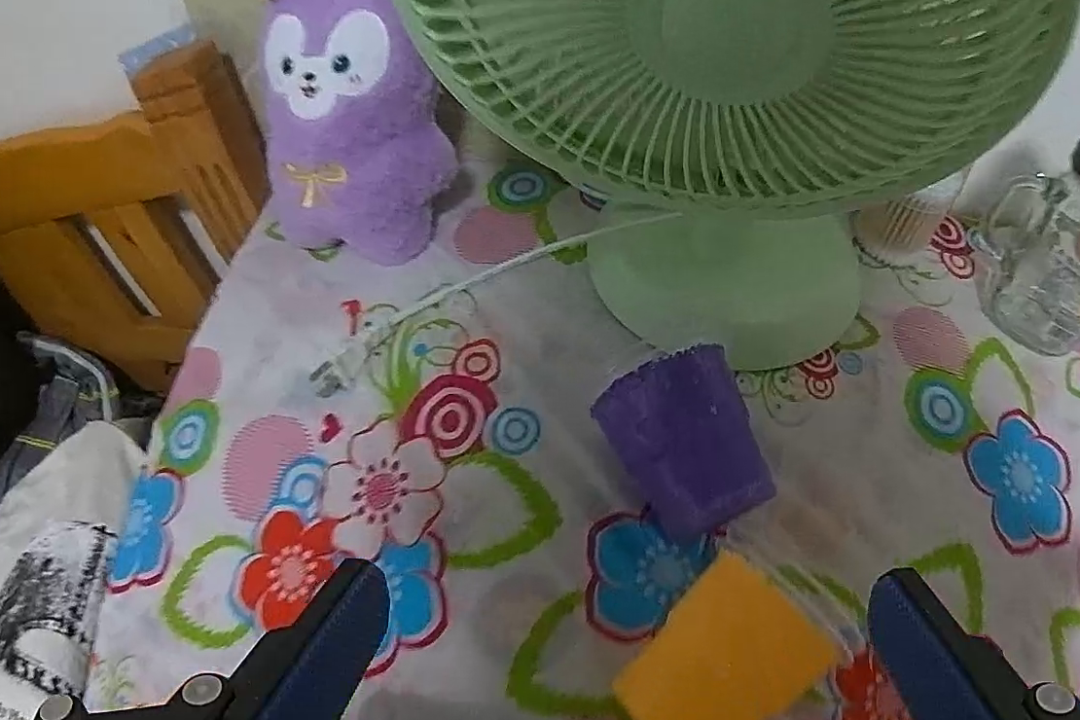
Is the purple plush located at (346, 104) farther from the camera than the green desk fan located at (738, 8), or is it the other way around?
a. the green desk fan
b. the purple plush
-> b
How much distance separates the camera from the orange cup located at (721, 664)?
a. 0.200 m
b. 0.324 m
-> a
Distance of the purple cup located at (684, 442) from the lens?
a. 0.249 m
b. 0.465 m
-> a
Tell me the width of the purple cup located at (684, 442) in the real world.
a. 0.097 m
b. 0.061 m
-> b
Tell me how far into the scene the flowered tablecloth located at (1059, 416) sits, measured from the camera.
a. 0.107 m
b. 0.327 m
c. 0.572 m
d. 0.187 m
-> b
